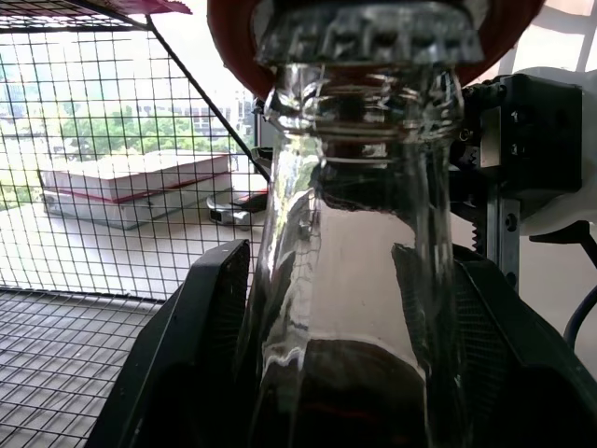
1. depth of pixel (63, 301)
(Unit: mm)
299 mm.
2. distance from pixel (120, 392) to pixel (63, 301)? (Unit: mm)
293 mm.
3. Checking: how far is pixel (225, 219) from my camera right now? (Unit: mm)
485 mm.
